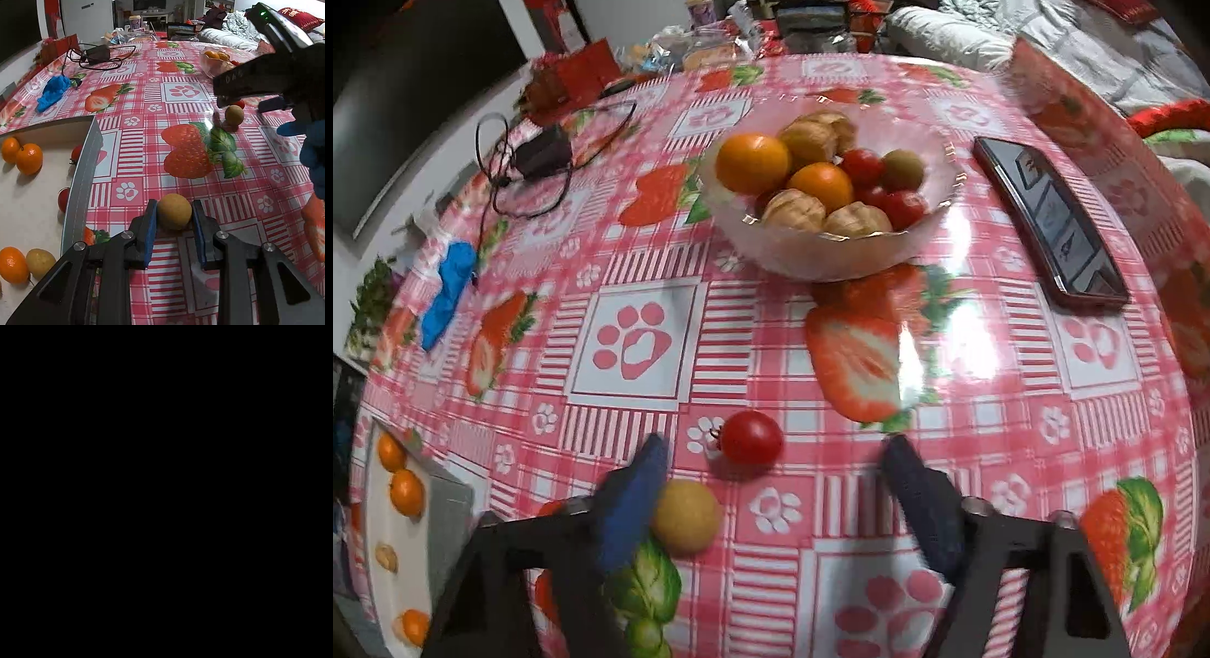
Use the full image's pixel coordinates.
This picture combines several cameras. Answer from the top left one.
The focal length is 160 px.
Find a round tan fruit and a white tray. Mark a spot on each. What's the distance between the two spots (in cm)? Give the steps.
Round tan fruit: at (174, 214), depth ~ 9.9 cm
White tray: at (82, 169), depth ~ 11.3 cm
Offset in the image plane ~ 7.9 cm
Depth offset = 11.3 - 9.9 = 1.4 cm
Distance = sqrt(offset in the image plane**2 + depth offset**2) = sqrt(7.9**2 + 1.4**2) = 8.0 cm
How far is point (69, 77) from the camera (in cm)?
29.2
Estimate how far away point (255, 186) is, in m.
0.140
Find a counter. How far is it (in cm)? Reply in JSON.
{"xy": [152, 97], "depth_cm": 22.1}
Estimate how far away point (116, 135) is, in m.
0.171
